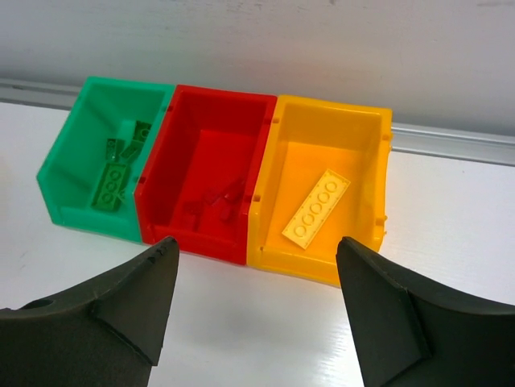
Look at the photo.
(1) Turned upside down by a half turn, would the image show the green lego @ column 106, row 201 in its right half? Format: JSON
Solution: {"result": "yes"}
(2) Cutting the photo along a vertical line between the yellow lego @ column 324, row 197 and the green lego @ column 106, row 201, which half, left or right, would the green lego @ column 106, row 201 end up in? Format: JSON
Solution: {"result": "left"}
